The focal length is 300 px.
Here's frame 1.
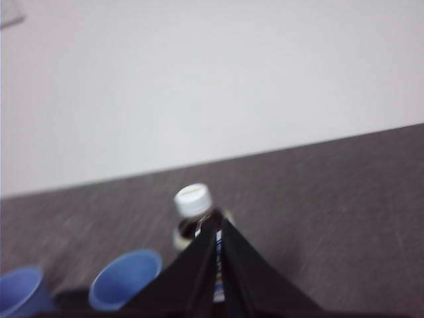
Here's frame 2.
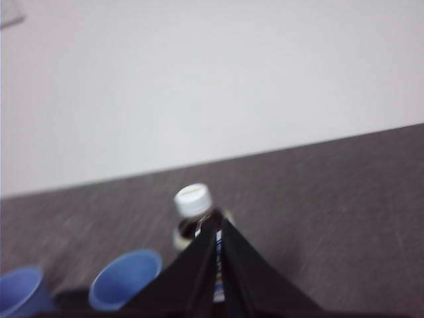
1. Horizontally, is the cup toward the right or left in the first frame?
left
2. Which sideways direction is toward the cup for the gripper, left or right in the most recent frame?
left
